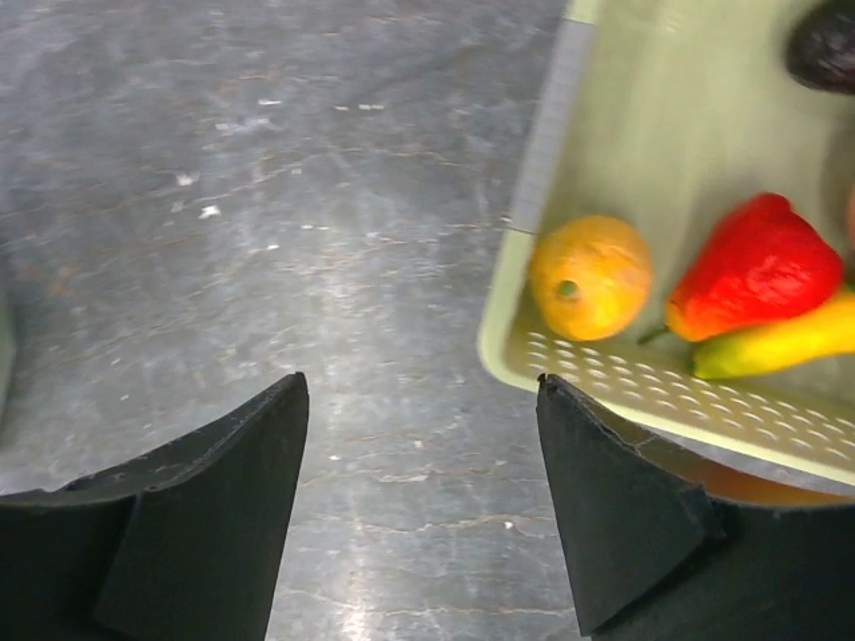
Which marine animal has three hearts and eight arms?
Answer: The octopus has three hearts and eight arms.
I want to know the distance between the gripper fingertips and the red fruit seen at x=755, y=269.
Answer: Approximately 0.167 m.
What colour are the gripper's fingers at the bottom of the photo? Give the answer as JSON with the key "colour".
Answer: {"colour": "black"}
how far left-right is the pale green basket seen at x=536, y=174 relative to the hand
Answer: 0.045 m to the right.
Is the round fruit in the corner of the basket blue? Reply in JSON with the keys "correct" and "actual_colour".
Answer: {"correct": false, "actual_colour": "orange"}
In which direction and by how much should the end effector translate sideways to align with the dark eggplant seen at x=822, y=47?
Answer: 0.170 m to the right.
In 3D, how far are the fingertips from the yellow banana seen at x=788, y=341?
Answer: Approximately 0.200 m.
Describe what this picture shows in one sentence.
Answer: A gripper with two dark fingers is held over a worn, scuffed grey surface, beside a container holding several colourful fruit- and vegetable-like items.
